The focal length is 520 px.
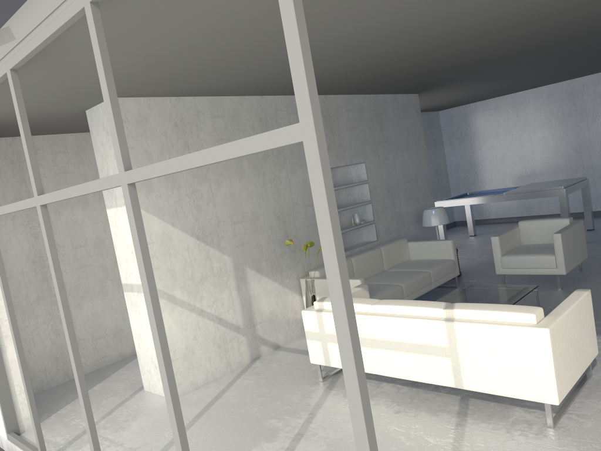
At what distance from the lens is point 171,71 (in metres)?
3.62

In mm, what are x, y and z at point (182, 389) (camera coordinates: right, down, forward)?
(-994, 1381, 4397)

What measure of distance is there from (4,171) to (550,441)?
5032 mm

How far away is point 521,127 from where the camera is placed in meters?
9.98

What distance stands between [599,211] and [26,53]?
957 cm

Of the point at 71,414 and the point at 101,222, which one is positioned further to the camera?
the point at 101,222

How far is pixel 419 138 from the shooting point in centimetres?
735

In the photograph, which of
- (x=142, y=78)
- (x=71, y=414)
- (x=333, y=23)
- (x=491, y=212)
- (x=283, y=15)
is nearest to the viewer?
(x=283, y=15)

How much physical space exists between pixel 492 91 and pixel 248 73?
6.20 metres

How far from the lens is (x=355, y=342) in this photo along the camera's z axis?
4.64 ft

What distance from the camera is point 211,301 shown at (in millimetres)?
4657

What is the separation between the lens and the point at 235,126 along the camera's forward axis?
16.3 ft

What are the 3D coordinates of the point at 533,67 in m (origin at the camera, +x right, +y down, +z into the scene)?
(3.04, -2.05, 6.77)

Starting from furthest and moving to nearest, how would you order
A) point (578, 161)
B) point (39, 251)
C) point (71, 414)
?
point (578, 161)
point (39, 251)
point (71, 414)

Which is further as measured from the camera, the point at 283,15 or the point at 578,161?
the point at 578,161

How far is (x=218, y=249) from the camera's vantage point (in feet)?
15.6

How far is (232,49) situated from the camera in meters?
3.32

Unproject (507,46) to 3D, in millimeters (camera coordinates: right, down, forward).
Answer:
(1952, -1687, 4897)

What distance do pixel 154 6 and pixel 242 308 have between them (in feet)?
10.2

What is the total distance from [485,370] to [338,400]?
1121 millimetres

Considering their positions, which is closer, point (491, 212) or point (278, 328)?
point (278, 328)

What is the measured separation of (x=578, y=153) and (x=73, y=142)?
8382 mm

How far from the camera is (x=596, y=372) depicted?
11.5 ft
